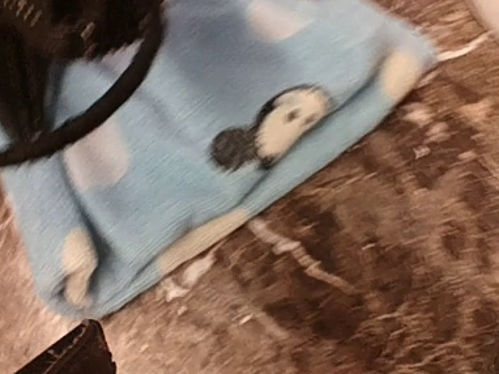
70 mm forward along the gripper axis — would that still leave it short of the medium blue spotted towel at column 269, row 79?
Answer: Yes.
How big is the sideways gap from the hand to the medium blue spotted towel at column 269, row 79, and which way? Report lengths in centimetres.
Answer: About 1.5 cm left, I think.
